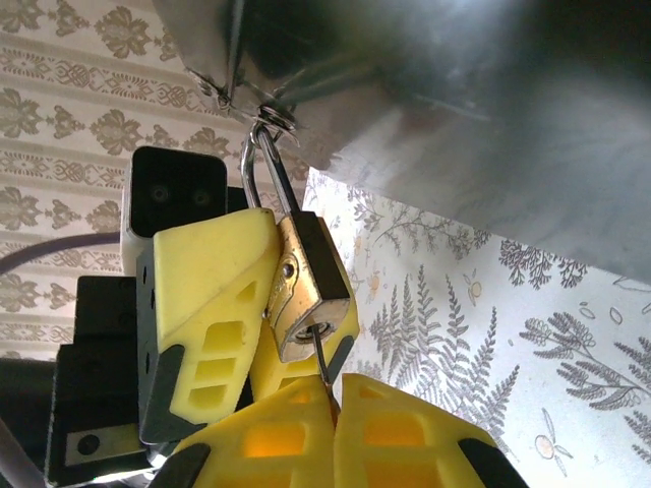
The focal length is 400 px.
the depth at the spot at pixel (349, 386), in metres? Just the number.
0.082
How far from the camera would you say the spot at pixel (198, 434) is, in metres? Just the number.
0.066
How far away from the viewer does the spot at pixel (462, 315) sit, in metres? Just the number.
0.206
